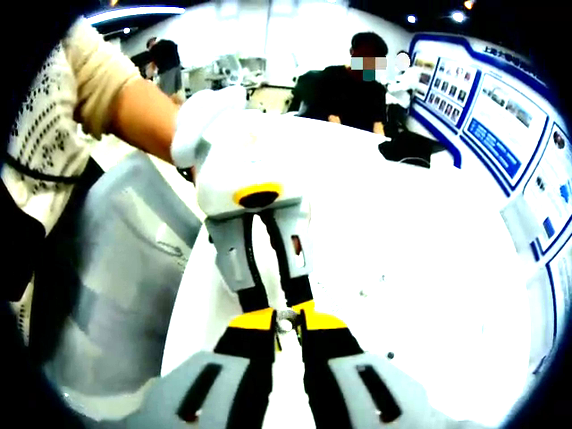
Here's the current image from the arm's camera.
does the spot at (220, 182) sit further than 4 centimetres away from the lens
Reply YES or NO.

YES

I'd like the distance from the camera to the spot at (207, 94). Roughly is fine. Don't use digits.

nine centimetres

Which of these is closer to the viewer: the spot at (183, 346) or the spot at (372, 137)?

the spot at (183, 346)

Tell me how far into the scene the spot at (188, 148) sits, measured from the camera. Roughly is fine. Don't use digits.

nine centimetres

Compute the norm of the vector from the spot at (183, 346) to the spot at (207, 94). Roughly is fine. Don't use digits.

twenty-six centimetres

